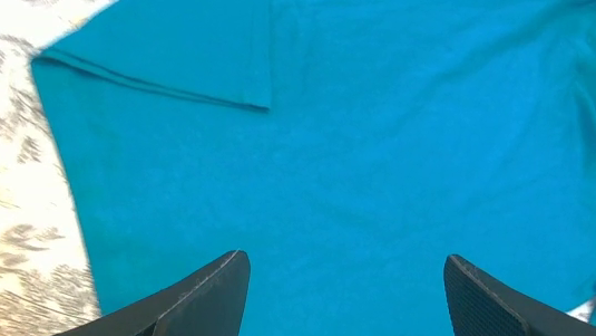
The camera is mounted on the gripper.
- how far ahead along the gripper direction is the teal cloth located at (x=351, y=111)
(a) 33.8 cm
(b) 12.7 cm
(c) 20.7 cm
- c
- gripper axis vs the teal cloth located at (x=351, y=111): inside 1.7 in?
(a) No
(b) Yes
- a
